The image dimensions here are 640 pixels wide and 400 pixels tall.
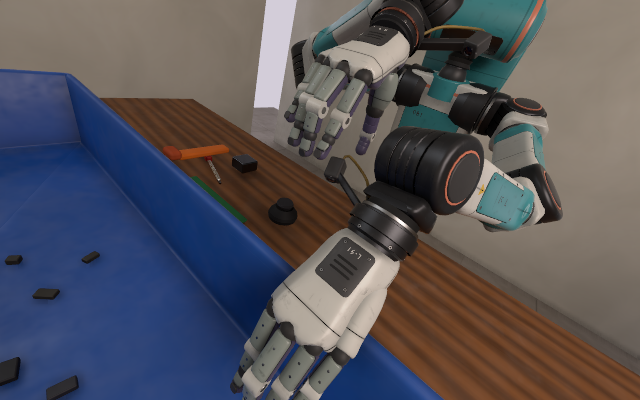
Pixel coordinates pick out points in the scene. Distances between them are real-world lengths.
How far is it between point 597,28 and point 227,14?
2156mm

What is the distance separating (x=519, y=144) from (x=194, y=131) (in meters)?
0.908

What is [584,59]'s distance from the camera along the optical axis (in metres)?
1.348

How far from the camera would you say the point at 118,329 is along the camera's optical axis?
314 millimetres

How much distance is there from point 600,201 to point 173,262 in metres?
2.105

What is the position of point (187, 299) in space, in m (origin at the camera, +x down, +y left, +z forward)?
(0.142, 0.189, 0.367)

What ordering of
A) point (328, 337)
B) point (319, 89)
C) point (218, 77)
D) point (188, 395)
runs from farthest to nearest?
point (218, 77) → point (188, 395) → point (319, 89) → point (328, 337)

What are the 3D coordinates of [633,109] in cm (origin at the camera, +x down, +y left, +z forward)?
(-45.5, -157.7, 129.5)

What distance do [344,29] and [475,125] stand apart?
0.487 m

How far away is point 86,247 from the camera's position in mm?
394

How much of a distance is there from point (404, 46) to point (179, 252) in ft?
1.409

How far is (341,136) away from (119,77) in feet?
5.383

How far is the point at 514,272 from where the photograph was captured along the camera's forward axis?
182.5 cm

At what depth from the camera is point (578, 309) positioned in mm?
1659

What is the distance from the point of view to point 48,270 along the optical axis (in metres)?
0.351

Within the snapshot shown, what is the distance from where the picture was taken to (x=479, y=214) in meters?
0.270

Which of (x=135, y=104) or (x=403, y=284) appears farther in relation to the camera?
(x=135, y=104)

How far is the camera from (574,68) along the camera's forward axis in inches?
54.27

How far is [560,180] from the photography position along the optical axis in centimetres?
153.8

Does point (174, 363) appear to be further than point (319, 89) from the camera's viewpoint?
Yes

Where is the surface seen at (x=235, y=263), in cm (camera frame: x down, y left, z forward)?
(7.7, 10.2, 31.1)

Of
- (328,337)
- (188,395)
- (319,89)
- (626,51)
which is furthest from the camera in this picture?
(626,51)

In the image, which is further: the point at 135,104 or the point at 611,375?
the point at 135,104
